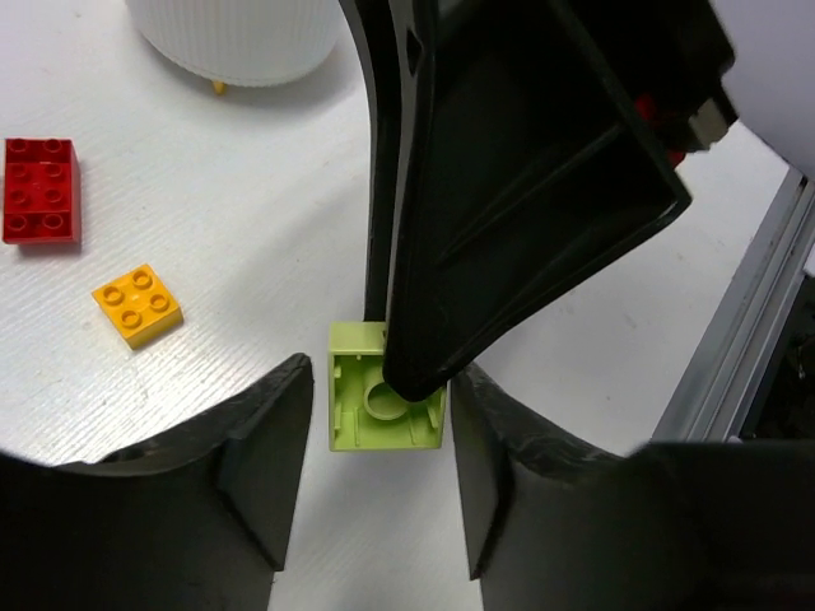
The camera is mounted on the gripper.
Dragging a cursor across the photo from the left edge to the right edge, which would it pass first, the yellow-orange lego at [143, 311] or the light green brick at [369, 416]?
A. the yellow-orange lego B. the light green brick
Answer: A
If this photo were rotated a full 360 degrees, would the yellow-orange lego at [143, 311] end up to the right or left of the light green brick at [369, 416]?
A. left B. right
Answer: A
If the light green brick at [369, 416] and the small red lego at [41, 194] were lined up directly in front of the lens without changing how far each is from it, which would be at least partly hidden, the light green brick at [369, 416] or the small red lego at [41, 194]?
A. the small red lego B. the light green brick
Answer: A
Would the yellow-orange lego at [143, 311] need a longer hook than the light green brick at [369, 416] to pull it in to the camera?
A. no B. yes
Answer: B
